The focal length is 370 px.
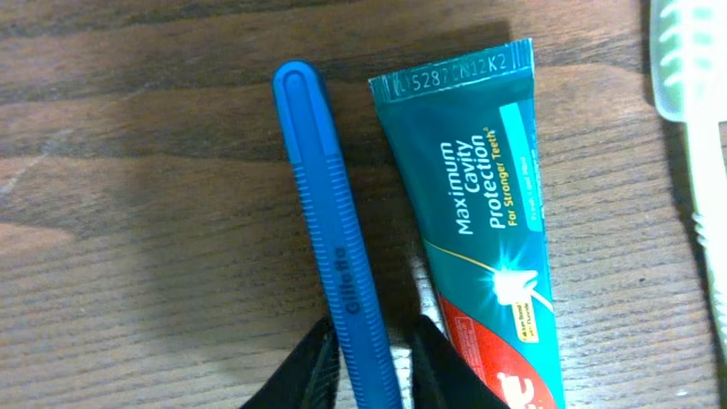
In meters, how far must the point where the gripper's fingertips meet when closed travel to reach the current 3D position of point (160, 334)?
0.053

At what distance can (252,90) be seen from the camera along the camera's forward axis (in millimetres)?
82

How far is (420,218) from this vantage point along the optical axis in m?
0.082

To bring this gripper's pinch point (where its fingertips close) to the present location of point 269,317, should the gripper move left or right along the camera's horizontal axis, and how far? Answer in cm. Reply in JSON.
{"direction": "left", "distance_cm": 2.4}

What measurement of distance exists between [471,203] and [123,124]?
0.259 feet

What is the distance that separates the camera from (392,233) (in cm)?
9.1

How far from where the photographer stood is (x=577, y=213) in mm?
93

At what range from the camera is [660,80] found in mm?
82

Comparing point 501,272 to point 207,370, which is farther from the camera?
point 207,370

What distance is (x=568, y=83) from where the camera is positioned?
0.279 ft

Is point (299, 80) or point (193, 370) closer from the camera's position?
point (299, 80)

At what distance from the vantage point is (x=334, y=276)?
0.074 metres

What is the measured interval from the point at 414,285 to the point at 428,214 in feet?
0.080

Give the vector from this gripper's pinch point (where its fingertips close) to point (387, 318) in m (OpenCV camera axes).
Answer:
(0.007, -0.004, 0.002)

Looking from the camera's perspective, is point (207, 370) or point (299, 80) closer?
point (299, 80)

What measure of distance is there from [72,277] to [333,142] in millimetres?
76

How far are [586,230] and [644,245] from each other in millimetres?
17

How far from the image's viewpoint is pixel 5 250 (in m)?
0.088

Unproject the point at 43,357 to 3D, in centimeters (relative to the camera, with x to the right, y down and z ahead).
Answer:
(-8.4, 4.0, 9.6)

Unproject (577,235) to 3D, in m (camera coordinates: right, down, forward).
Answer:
(0.054, 0.008, 0.094)

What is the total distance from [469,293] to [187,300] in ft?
0.227

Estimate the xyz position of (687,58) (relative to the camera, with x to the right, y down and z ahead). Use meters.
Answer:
(0.068, -0.031, 0.077)

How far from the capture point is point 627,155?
0.294 ft

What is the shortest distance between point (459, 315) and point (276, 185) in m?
0.051
